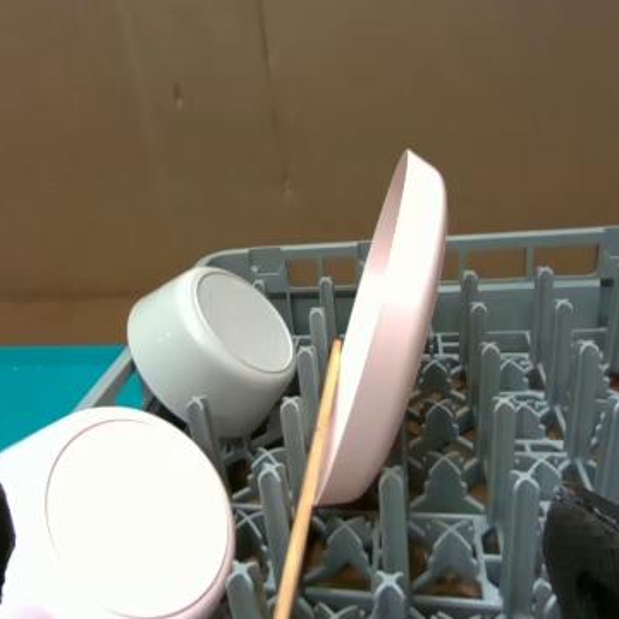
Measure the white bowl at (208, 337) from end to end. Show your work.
Physical span ≈ 10.3 cm
Edge pixels: (151, 295), (273, 403)
Apparent span = √((273 − 151)² + (403 − 295)²) = 163 px
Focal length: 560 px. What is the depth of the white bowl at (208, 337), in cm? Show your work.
Depth = focal length × physical span / apparent span = 560 × 10.3 / 163 = 35.4 cm
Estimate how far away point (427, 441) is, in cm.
36.1
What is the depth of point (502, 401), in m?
0.263
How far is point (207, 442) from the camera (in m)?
0.309
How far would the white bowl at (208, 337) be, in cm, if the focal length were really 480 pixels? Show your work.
Depth = focal length × physical span / apparent span = 480 × 10.3 / 163 = 30.3 cm
